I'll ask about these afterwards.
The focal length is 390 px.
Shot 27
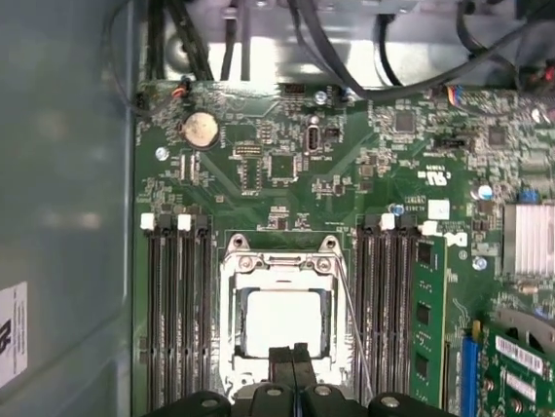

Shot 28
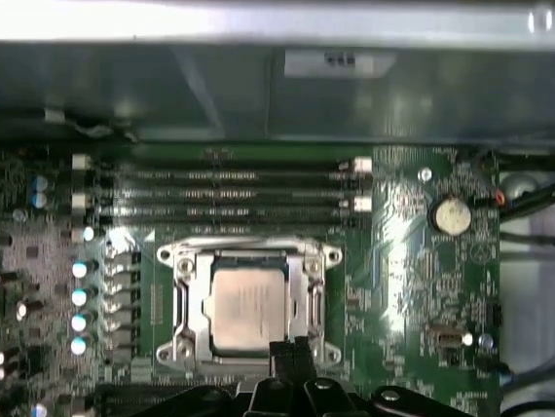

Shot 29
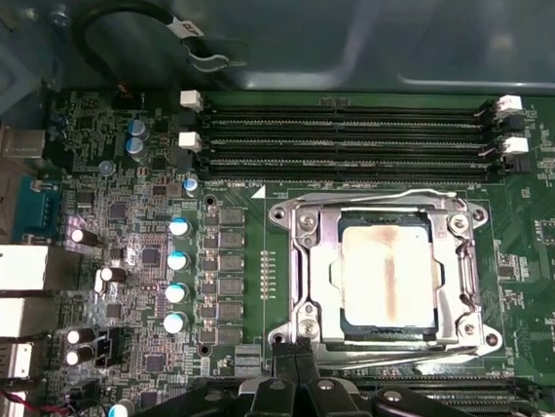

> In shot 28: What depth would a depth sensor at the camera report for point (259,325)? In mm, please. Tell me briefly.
Somewhere near 208mm.
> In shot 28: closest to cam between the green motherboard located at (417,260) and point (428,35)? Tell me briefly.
Point (428,35) is in front.
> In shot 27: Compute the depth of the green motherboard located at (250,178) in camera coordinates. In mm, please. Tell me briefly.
It's roughly 232mm from the lens.
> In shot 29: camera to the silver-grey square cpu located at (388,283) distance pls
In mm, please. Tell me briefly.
About 168mm from the camera.
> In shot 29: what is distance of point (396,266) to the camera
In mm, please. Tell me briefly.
Close to 169mm.
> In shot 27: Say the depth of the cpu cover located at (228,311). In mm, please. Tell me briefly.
It's 230mm away.
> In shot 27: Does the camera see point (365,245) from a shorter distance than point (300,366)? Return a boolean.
false
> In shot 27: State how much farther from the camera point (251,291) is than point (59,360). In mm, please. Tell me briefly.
Around 77mm, I think.
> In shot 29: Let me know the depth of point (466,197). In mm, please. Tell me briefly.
Roughly 185mm.
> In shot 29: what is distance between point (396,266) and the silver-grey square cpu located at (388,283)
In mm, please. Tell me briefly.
About 8mm apart.
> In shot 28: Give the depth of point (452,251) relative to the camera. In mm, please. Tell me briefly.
Approximately 222mm.
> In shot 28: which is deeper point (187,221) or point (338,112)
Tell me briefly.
Point (187,221), I'd say.
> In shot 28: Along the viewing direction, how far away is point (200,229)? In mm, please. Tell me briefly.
Somewhere near 214mm.
